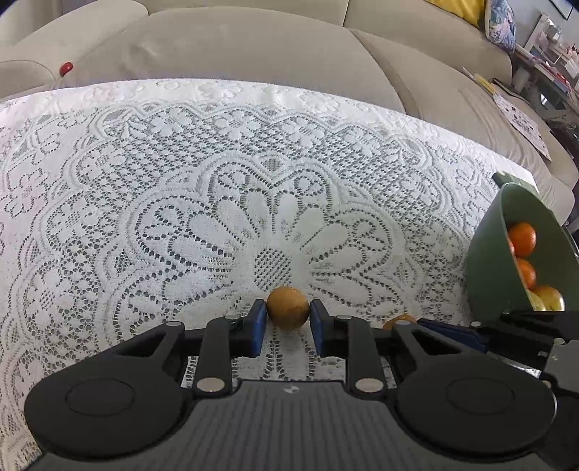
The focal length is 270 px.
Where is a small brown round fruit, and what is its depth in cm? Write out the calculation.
Pixel: (288, 307)
Edges: (287, 286), (287, 330)
Span in the image = 330 − 286 = 44 px
Physical span ≈ 2.6 cm
Distance = focal length × physical span / span in the image = 270 × 2.6 / 44 = 16.0 cm
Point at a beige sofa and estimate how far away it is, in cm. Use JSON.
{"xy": [253, 44], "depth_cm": 42.3}
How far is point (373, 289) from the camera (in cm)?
20.1
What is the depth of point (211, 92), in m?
0.300
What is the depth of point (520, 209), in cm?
22.1
